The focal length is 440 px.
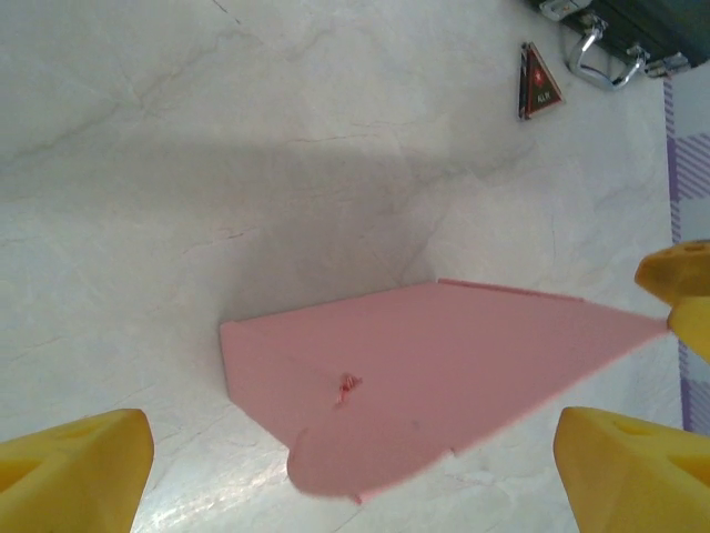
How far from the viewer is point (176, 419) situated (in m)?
0.202

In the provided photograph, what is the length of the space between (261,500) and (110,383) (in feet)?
0.327

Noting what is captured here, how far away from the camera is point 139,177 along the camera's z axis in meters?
0.194

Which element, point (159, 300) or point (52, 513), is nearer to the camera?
point (52, 513)

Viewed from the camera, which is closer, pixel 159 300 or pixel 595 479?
pixel 595 479

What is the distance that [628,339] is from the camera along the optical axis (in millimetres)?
163

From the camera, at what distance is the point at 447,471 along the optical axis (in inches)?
12.16

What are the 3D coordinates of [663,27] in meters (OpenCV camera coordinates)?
(0.294, -0.225, 0.403)

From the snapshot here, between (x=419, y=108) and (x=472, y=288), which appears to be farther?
(x=419, y=108)

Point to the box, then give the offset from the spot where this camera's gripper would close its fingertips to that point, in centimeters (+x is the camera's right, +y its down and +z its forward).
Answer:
[422, 378], offset (2.3, 0.1, 5.0)

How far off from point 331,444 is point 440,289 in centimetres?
17.2

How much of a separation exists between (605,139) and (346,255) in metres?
0.362

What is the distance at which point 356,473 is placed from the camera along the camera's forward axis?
3.99 inches

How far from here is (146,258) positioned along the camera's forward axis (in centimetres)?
19.5

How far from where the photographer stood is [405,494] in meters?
0.285

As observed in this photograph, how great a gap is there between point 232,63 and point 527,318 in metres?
0.190

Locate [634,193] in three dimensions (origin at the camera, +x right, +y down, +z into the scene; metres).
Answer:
(0.331, -0.086, 0.500)

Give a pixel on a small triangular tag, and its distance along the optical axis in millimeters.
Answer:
[540,83], 372 millimeters

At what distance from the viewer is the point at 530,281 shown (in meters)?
0.374
